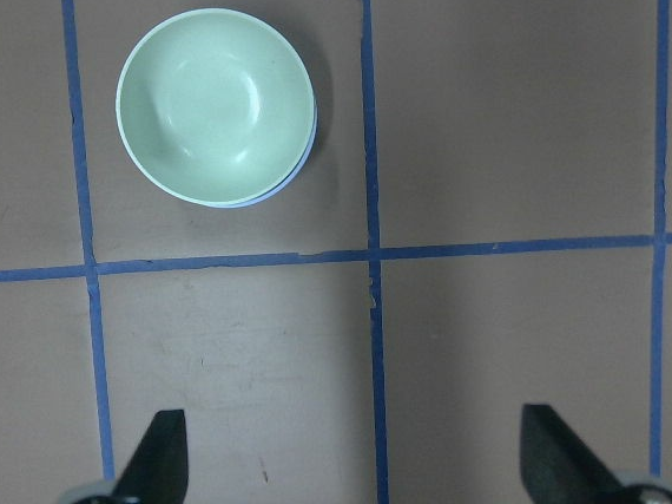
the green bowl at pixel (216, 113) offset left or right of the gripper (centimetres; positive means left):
+9
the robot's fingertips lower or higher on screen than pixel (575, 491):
higher
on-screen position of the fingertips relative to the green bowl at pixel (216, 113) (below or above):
below
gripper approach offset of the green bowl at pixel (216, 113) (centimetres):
30
